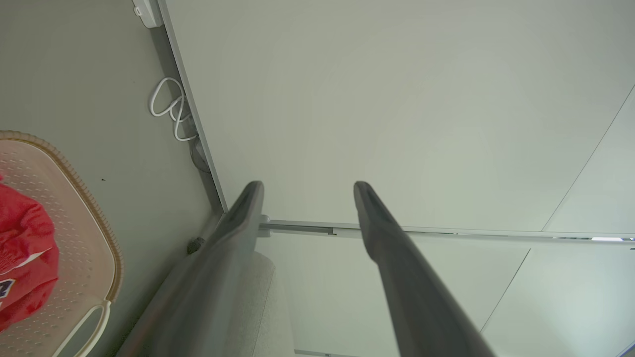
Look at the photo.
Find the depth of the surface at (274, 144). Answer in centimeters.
76.6 centimeters
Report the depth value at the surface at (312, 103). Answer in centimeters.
68.2 centimeters
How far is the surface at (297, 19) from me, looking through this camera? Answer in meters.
0.571 meters
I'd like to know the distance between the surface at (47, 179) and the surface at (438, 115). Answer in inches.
31.5 inches
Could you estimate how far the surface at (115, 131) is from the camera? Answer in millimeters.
541 millimeters
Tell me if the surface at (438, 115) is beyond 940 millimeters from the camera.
nope
